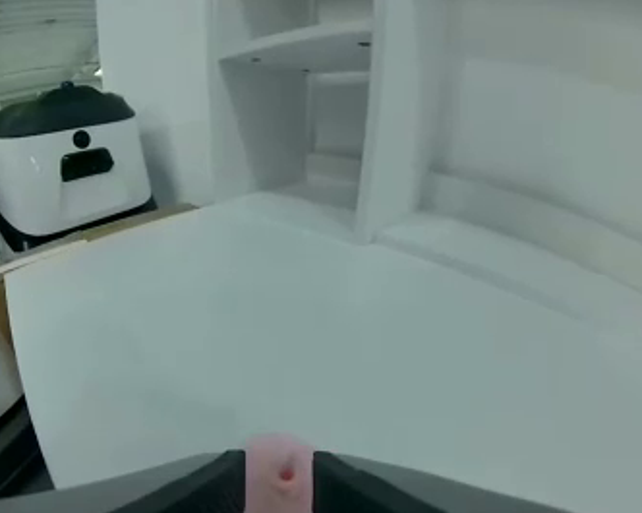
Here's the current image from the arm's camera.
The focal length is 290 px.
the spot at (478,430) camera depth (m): 0.143
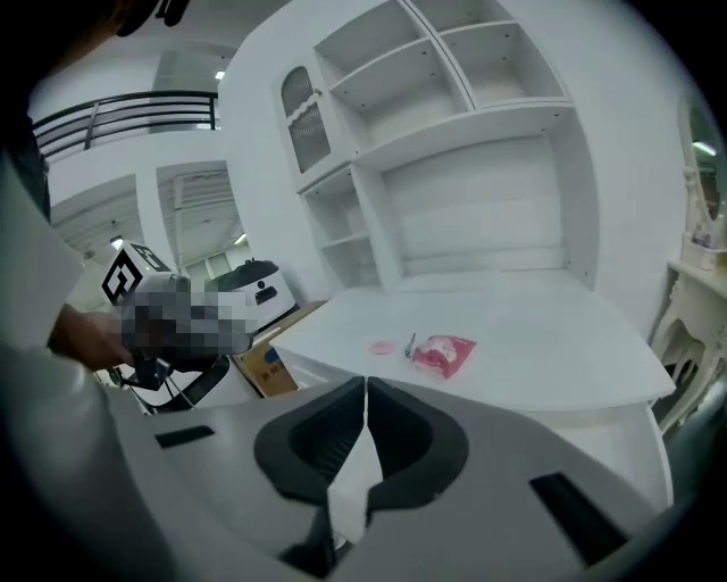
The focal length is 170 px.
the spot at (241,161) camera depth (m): 1.201
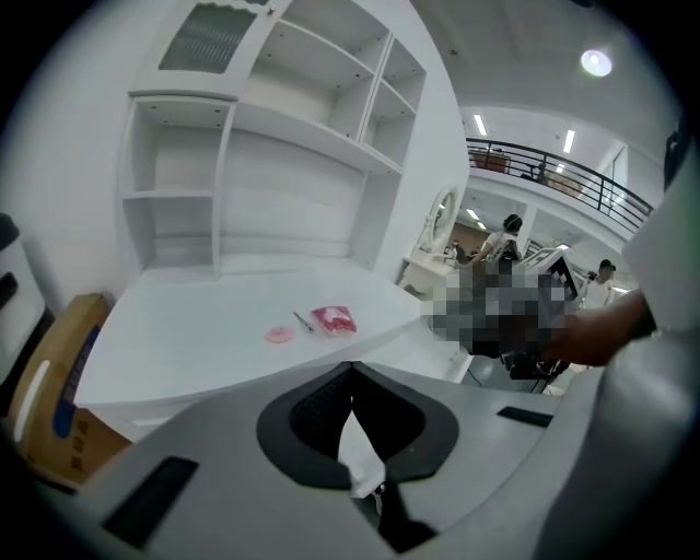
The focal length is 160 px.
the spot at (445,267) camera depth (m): 1.571
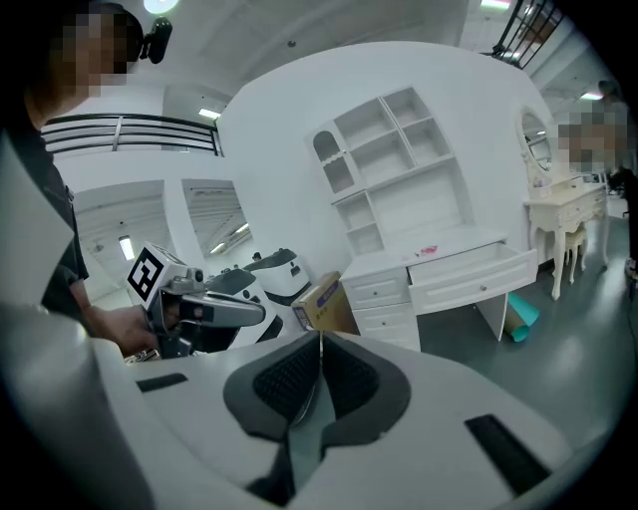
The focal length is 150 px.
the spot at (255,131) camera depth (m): 1.578
